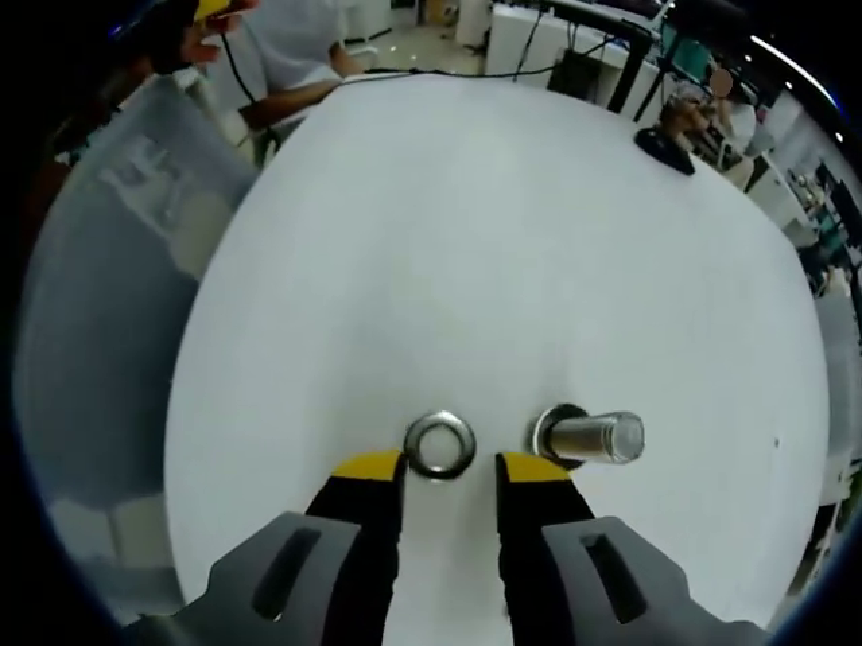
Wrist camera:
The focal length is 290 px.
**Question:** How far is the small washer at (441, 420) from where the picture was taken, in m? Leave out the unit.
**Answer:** 0.136

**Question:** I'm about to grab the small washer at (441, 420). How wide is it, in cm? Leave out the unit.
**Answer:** 3.5

